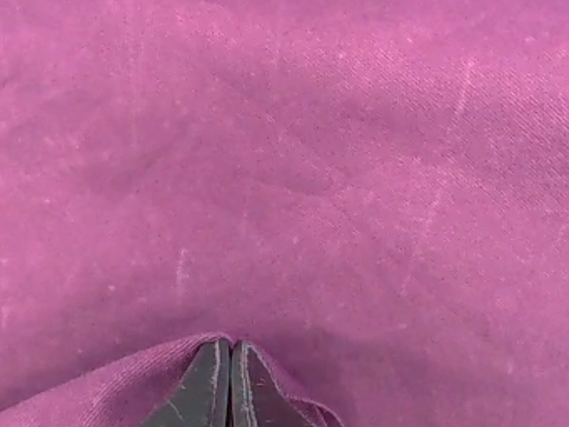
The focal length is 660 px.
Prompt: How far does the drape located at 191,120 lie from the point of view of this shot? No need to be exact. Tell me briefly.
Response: Estimated at 7 inches.

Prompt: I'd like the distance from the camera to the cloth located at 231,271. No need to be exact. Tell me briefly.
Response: About 7 inches from the camera.

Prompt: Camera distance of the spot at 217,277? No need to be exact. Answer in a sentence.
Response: I'd say 7 inches.

